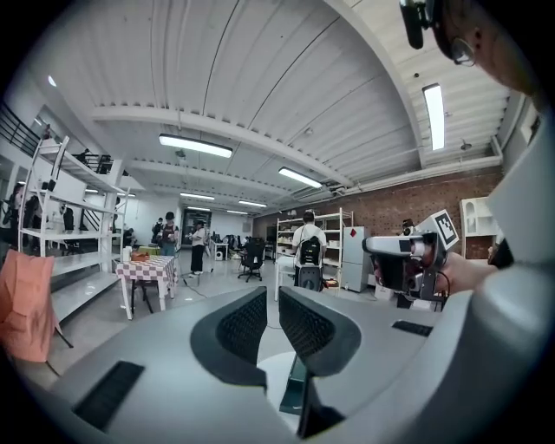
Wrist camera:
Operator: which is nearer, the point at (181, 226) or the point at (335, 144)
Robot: the point at (335, 144)
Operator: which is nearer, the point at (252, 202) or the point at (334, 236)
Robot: the point at (334, 236)
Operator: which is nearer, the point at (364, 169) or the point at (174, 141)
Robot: the point at (174, 141)
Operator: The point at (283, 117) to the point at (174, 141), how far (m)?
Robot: roughly 1.63 metres
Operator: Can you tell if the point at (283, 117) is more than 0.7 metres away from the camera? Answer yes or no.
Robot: yes
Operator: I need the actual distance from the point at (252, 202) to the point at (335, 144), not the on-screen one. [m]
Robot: roughly 3.60 metres
